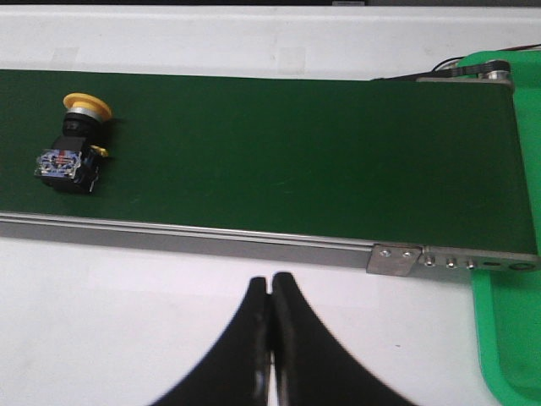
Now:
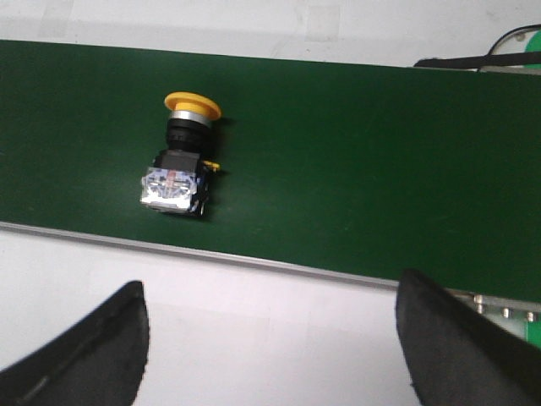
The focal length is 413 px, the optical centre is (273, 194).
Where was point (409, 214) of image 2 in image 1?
[366, 188]
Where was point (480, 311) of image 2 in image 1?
[431, 265]
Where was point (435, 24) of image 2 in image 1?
[383, 59]
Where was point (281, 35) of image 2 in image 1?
[256, 70]
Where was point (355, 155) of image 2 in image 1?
[319, 145]
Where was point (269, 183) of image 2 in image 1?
[248, 171]
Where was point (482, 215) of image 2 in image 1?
[425, 186]
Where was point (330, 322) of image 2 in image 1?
[306, 301]
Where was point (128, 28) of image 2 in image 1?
[126, 68]
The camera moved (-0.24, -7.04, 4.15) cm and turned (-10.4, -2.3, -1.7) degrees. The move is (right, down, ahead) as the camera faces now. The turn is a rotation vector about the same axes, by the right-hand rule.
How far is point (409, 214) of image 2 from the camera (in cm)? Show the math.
Match in image 1: (366, 188)
Lens distortion: small
Without the rotation = (366, 188) rotated by (10.4, 2.3, 1.7) degrees = (387, 115)
Shift in y = 115 − 214 = -99 px
Pixels from centre = 115 − 194 = -79 px
Depth = (focal length × move down − pixels from centre × move ahead) / shift = (413 × (-7.04) − (-79) × 4.15) / (-99) = (-2907.52 − (-327.85)) / (-99) = -2579.67 / (-99) = 26.1 cm
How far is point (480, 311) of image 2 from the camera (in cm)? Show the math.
Match in image 1: (431, 265)
Lens distortion: small
Without the rotation = (431, 265) rotated by (10.4, 2.3, 1.7) degrees = (447, 195)
Shift in y = 195 − 311 = -116 px
Pixels from centre = 195 − 194 = 1 px
Depth = (focal length × move down − pixels from centre × move ahead) / shift = (413 × (-7.04) − 1 × 4.15) / (-116) = (-2907.52 − 4.15) / (-116) = -2911.67 / (-116) = 25.1 cm
